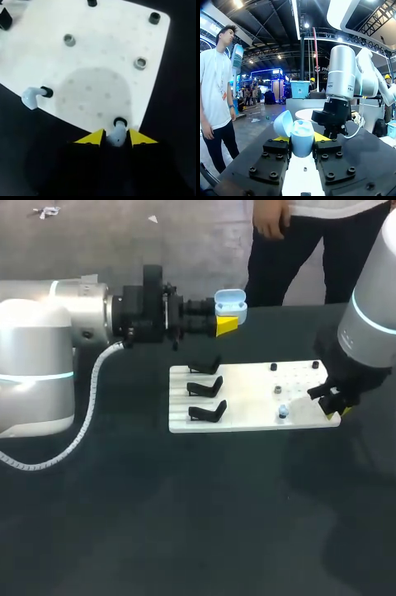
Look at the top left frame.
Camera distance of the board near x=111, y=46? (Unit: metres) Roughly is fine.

0.14 m.

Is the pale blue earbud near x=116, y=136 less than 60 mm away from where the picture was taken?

No.

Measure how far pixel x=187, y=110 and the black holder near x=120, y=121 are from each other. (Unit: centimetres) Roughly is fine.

8 cm.

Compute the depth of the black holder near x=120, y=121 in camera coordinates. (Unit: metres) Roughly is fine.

0.13 m.

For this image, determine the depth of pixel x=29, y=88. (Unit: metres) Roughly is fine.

0.11 m.

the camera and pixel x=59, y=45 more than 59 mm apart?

Yes.

